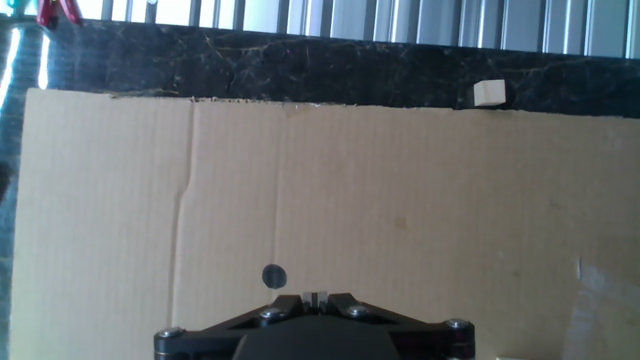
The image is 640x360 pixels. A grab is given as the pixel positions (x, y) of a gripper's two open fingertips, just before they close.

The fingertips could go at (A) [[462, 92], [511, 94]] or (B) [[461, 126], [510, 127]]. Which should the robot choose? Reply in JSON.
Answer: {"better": "A", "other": "misses"}

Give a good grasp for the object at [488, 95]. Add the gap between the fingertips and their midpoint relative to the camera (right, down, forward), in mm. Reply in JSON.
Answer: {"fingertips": [[464, 96], [510, 94]], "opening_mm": 41, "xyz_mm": [148, -72, 408]}

